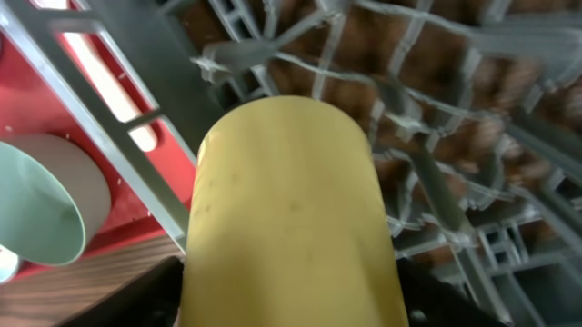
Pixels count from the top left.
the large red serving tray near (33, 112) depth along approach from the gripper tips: 6.7 inches
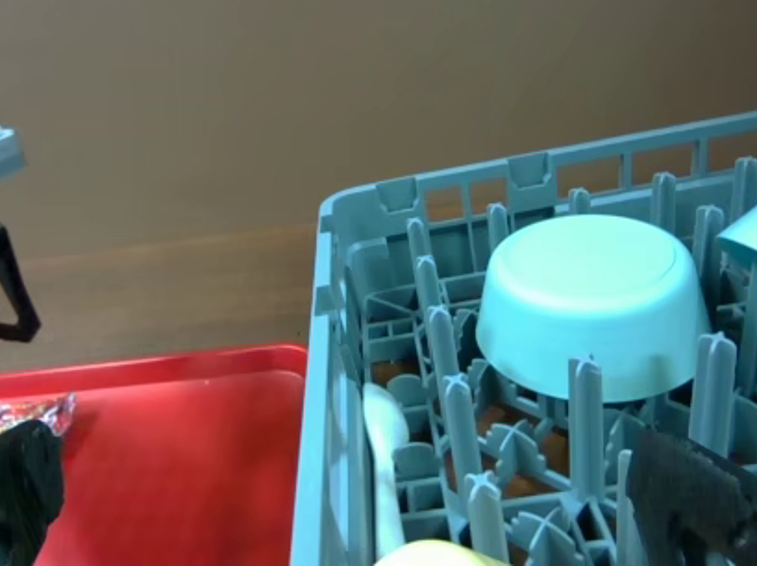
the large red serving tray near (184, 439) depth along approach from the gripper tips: 8.6 inches
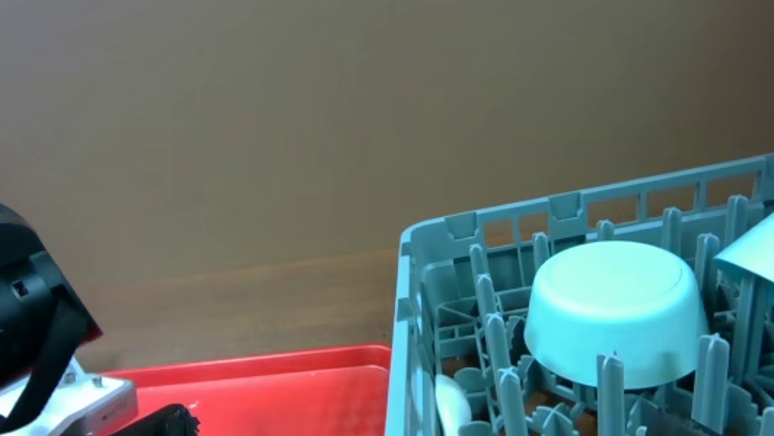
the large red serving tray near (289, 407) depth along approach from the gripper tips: 9.2 inches
